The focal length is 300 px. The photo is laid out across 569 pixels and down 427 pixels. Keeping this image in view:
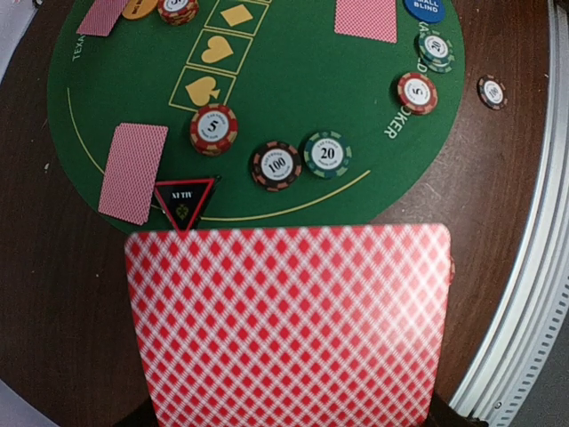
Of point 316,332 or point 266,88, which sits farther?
point 266,88

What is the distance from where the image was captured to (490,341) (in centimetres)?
26.4

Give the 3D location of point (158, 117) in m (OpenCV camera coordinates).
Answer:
(-0.127, -0.100, 0.254)

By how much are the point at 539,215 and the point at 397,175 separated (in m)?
0.185

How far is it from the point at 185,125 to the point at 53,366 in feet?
1.134

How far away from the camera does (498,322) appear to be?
263 millimetres

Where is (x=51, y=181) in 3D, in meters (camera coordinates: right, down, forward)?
(-0.271, -0.047, 0.260)

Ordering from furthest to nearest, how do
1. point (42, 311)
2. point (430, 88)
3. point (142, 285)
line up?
1. point (42, 311)
2. point (430, 88)
3. point (142, 285)

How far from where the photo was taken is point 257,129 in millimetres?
254

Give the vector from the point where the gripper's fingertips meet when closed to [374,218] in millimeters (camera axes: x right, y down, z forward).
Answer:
(72, -57, 166)

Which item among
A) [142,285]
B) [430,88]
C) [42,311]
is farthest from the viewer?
[42,311]

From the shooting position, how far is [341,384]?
0.054 m

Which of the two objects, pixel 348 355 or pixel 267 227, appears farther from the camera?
pixel 267 227

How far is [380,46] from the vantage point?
25.0cm

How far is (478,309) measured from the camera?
10.36 inches

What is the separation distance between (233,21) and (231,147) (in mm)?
134

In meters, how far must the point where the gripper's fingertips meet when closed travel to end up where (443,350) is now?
0.246

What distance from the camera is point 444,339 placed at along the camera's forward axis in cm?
26.5

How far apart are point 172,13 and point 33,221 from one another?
10.98 inches

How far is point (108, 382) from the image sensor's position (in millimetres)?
269

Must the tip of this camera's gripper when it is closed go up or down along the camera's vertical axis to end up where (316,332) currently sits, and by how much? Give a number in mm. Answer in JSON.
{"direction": "up", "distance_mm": 33}

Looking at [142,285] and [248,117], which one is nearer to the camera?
[142,285]

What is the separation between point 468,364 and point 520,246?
141 mm

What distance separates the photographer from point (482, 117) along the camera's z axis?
0.254 m

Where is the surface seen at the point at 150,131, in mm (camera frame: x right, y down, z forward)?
(-130, -84, 246)

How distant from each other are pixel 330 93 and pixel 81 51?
294 millimetres

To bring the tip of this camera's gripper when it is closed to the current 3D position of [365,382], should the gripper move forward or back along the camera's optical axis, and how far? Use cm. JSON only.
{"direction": "back", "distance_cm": 3.9}
